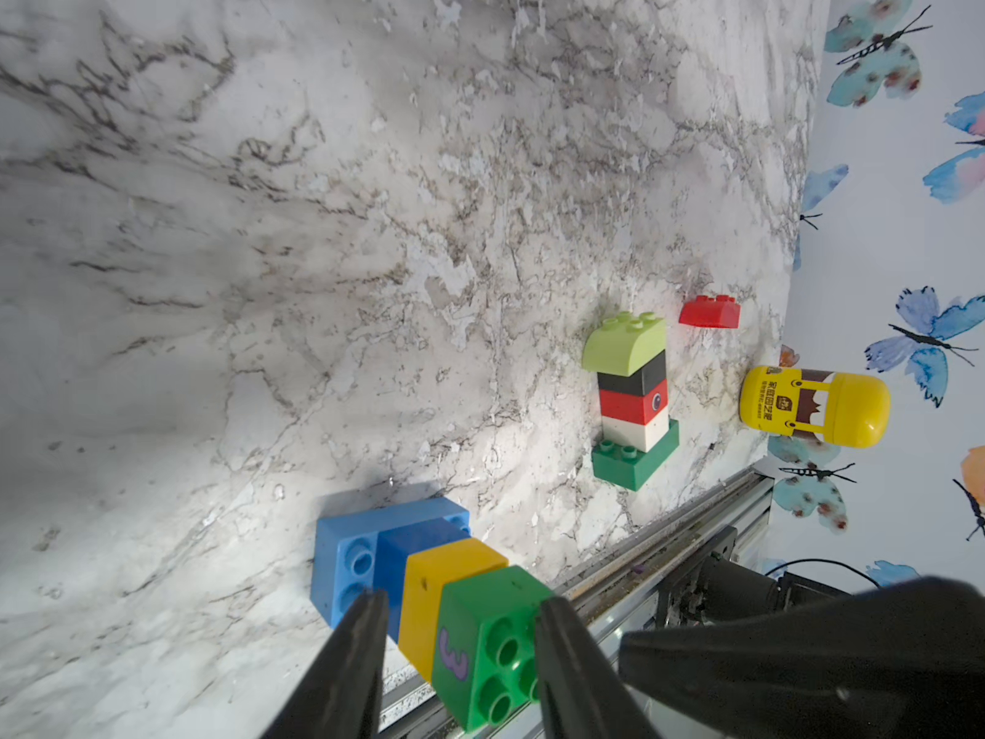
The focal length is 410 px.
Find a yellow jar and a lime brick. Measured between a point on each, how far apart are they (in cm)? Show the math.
Yellow jar: pixel (831, 406), depth ≈ 42.7 cm
Lime brick: pixel (626, 342), depth ≈ 24.7 cm
Offset in the image plane ≈ 28.9 cm
Depth offset = 42.7 − 24.7 = 18.0 cm
Straight-line distance = √(offset in the image plane² + depth offset²) = √(28.9² + 18.0²) = 34.0 cm
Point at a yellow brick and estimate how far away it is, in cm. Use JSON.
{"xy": [458, 560], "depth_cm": 13.9}
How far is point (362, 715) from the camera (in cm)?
8.1
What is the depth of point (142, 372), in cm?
12.0
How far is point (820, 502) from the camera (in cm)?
61.4
